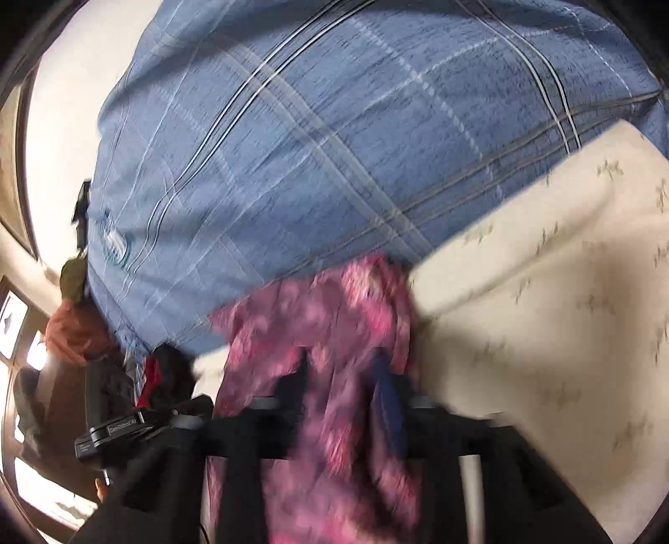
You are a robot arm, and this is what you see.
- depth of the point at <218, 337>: 16 in.
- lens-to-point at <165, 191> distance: 10 in.
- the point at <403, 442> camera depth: 3 in.
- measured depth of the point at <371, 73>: 6 in.
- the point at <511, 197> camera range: 6 in.
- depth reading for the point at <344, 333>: 8 in.
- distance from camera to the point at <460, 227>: 7 in.
